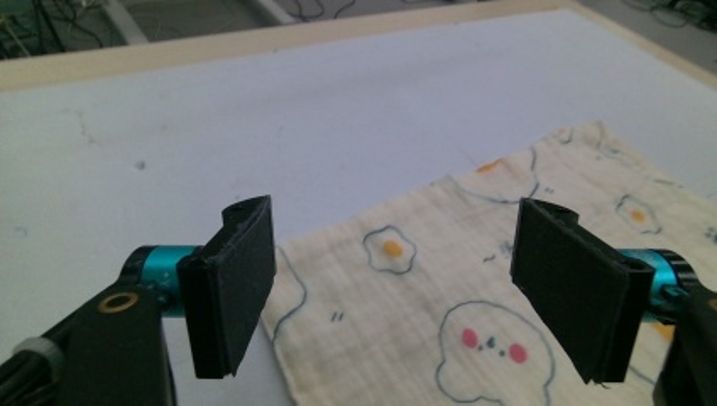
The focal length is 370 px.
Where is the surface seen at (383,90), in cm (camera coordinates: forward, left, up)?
(28.5, -1.9, 8.8)

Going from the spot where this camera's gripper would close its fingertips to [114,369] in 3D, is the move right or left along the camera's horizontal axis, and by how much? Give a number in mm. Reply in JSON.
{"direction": "left", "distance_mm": 43}

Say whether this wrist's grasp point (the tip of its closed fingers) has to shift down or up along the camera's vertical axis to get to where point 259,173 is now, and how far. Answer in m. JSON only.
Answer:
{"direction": "up", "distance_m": 0.025}

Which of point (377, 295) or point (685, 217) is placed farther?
point (685, 217)

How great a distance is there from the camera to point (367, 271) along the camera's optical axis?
0.182 meters

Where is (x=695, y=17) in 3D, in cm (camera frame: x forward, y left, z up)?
(254.8, -234.5, 129.0)

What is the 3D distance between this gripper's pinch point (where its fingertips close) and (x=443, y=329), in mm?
81

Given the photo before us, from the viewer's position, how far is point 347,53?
1.029 feet

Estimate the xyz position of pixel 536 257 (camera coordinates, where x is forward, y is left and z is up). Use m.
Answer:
(0.093, -0.045, -0.014)

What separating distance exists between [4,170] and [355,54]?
246 mm

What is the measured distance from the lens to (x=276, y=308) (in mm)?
164

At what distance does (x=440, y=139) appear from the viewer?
25.8 cm

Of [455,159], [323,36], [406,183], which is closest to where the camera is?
[406,183]

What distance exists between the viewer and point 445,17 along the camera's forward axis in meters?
0.405

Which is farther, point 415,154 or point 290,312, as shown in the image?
point 415,154

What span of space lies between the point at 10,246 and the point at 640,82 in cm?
49.9

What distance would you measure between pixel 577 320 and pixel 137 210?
19.3 cm

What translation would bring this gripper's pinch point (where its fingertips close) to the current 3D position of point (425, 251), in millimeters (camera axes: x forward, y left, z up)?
(82, -26, -18)

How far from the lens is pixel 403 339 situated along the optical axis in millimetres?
164

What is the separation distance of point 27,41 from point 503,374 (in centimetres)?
162.2

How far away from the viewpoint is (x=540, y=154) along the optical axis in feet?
0.864

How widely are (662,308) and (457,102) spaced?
0.244m

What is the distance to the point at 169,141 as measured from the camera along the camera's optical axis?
21.9 centimetres

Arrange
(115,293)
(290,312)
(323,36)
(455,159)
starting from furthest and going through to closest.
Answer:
(323,36)
(455,159)
(290,312)
(115,293)

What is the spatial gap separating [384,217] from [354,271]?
3.9 cm

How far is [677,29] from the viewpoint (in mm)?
2342

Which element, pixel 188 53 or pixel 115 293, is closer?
pixel 115 293
